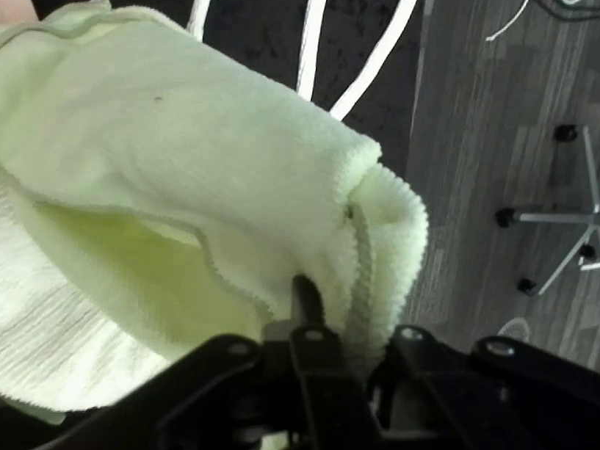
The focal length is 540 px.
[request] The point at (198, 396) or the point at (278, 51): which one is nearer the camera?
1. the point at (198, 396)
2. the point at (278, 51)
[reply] 1. the point at (198, 396)
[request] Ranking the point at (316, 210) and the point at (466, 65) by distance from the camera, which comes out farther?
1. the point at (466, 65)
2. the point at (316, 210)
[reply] 1. the point at (466, 65)
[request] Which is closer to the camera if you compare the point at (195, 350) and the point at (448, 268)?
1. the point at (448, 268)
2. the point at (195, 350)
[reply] 2. the point at (195, 350)
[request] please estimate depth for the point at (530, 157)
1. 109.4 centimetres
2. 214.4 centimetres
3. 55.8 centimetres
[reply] 2. 214.4 centimetres
